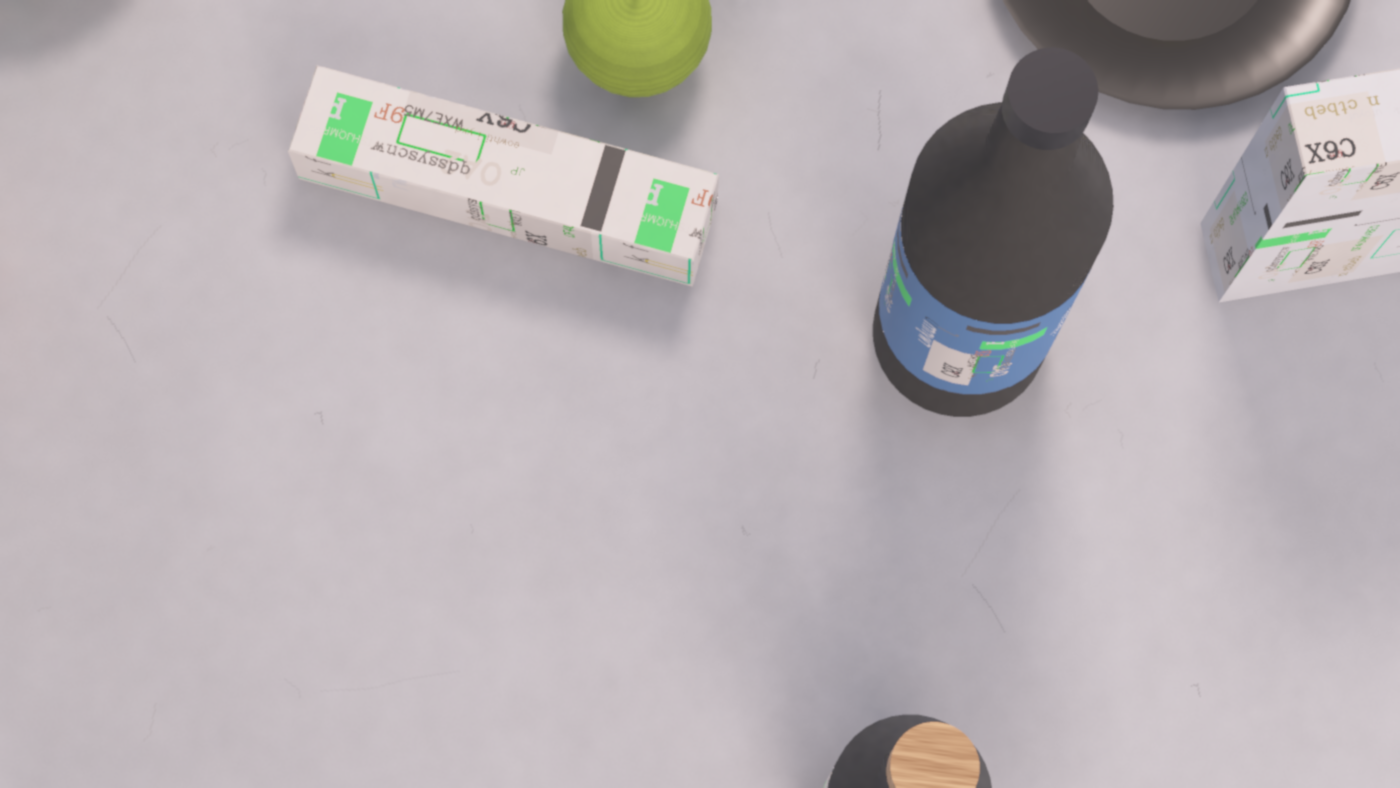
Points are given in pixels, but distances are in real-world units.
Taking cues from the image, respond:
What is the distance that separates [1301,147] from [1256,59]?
0.187 m

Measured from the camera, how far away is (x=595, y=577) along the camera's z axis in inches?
46.64

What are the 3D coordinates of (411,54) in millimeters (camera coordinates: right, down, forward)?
(-128, -151, 1241)

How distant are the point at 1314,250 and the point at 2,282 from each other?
1.839 feet

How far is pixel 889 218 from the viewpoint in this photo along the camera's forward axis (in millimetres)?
1225

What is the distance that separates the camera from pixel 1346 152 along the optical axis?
1054 mm

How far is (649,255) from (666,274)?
2.3 centimetres

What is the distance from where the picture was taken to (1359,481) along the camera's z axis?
119.9cm

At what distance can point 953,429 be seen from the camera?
1.202 metres

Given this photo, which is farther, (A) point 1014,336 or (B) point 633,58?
(B) point 633,58

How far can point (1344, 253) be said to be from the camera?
46.17 inches

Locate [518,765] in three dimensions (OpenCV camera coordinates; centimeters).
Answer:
(-7.6, 15.5, 116.5)

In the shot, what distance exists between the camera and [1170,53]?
48.71 inches

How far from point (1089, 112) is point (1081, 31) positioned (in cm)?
32.7

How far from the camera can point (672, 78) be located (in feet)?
3.944

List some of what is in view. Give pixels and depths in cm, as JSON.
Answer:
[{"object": "box", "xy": [504, 175], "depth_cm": 118.7}]

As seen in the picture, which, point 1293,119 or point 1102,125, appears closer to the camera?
point 1293,119
